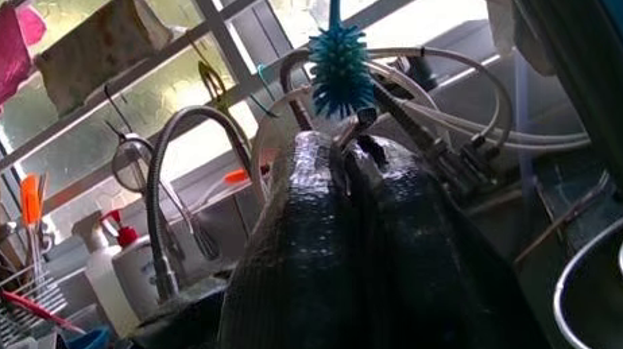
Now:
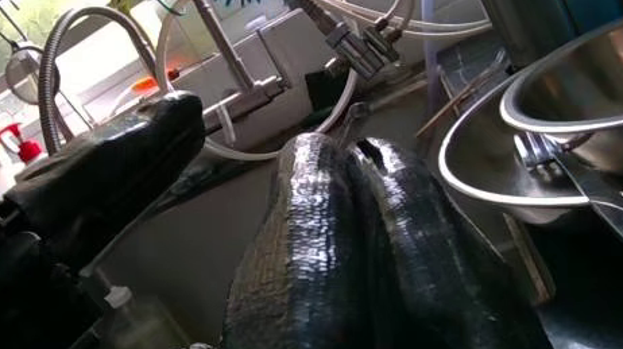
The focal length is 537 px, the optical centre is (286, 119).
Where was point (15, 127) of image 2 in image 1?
[116, 213]
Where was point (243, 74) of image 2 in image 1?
hidden
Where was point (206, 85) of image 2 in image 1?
hidden
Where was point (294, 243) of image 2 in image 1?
on the gripper
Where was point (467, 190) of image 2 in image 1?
out of view
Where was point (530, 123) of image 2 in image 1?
out of view
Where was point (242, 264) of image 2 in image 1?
on the gripper
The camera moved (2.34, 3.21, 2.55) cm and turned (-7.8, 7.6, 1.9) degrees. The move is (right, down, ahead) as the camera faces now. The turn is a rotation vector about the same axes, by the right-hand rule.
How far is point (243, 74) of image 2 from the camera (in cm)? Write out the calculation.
In image 1: hidden, so can't triangulate
Depth ≈ 63.2 cm
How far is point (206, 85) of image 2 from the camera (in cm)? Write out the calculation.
In image 1: hidden, so can't triangulate
Depth ≈ 69.7 cm
